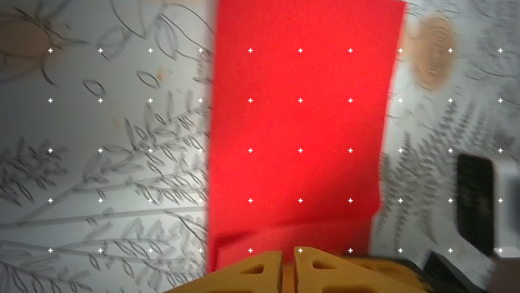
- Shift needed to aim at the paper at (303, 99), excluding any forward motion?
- right: 0.6 cm, up: 2.3 cm
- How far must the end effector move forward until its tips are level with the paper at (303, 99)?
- 6.7 cm
